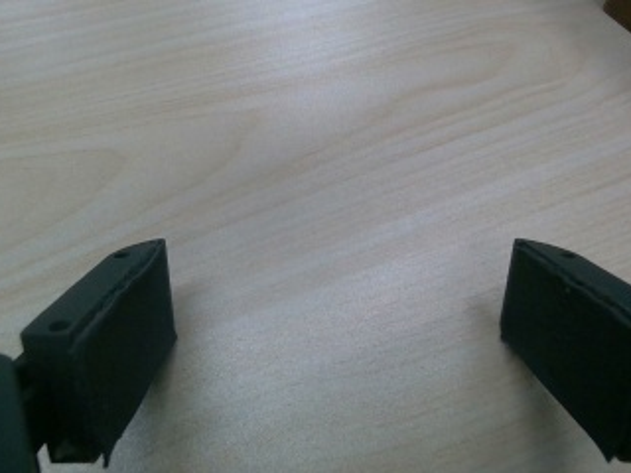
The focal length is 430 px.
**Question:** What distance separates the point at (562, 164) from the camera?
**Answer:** 13.2 cm

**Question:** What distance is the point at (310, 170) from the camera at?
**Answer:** 12.7 cm

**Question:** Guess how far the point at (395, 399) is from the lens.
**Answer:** 9.7 cm

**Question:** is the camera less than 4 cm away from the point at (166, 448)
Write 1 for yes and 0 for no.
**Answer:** 0

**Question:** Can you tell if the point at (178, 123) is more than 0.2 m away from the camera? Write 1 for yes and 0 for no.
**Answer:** 0

